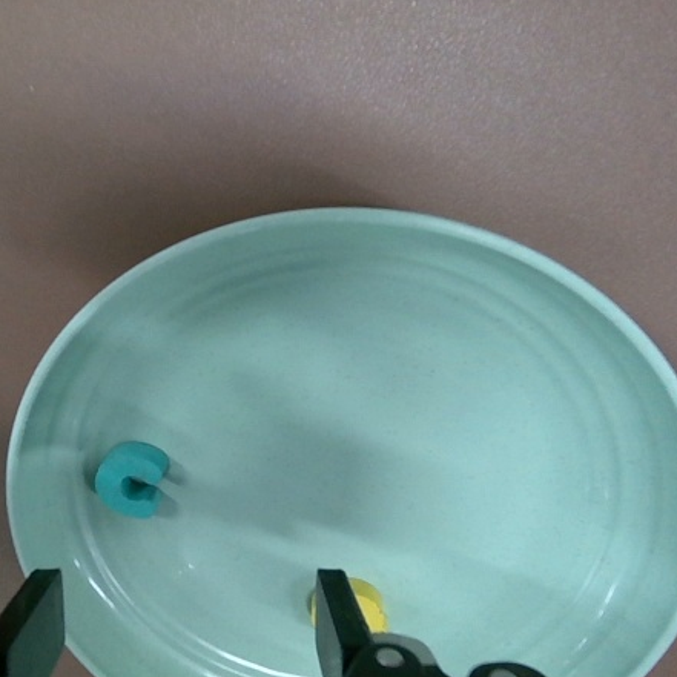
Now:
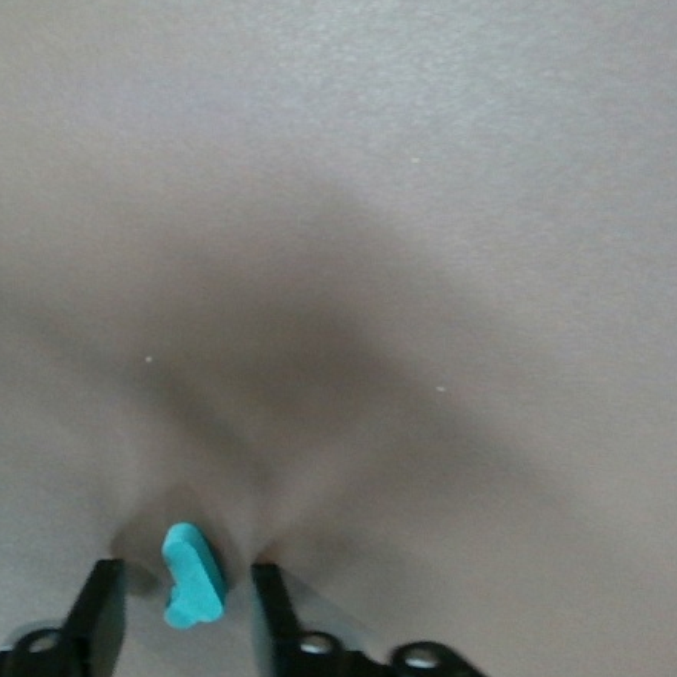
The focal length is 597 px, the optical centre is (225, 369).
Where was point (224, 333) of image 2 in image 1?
out of view
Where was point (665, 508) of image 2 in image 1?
out of view
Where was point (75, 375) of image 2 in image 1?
out of view
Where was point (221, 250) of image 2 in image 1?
out of view
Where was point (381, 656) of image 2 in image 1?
on the gripper
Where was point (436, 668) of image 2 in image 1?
on the gripper
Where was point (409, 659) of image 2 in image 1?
on the gripper
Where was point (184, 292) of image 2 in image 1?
out of view
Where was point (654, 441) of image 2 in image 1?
out of view
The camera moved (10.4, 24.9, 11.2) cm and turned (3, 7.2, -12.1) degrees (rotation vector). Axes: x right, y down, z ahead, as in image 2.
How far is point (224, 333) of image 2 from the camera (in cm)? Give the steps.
In image 1: out of view, so can't triangulate
Depth by eye ≈ 13.4 cm
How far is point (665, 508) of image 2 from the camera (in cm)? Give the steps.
In image 1: out of view, so can't triangulate
Depth by eye ≈ 13.6 cm
